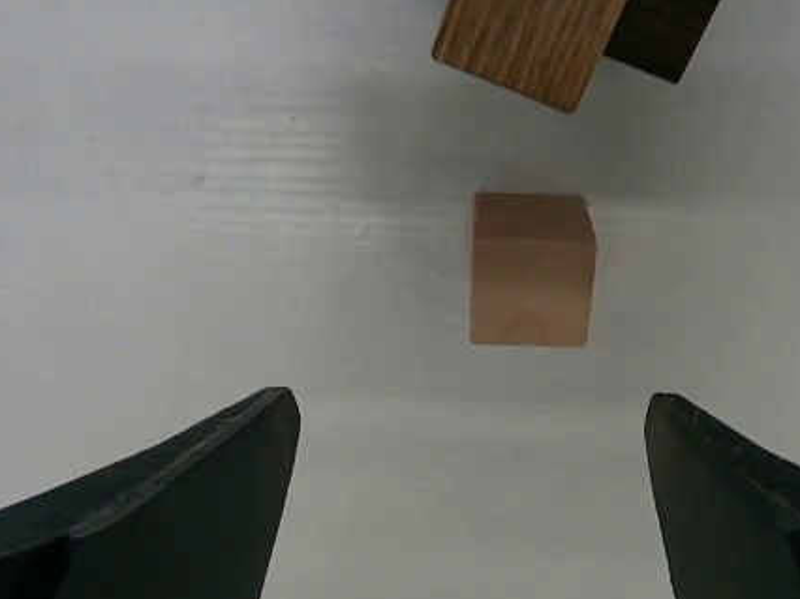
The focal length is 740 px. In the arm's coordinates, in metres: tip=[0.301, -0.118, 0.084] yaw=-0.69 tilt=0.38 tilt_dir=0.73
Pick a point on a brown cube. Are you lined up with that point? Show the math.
Brown cube: pixel (532, 241)
Spot straight below the gripper: (467, 318)
Offset right in the picture ≈ 0.015 m
Offset up in the picture ≈ 0.021 m
Picture right, in the arm's axes = (cos(yaw), sin(yaw)) = (cos(-0.69), sin(-0.69)) = (0.771, -0.637)
Picture up, in the arm's axes = (-sin(yaw), cos(yaw)) = (0.637, 0.771)
Move = offset right × picture right + offset up × picture up = 0.015 × (0.771, -0.637) + 0.021 × (0.637, 0.771) = (0.025, 0.007) m
New position = tip + move = (0.301, -0.118) + (0.025, 0.007) = (0.326, -0.111) m
Distance to move = √(0.025² + 0.007²) = 0.026 m
Lined up (within 0.02 m)? 0.026 ≥ 0.02, so no
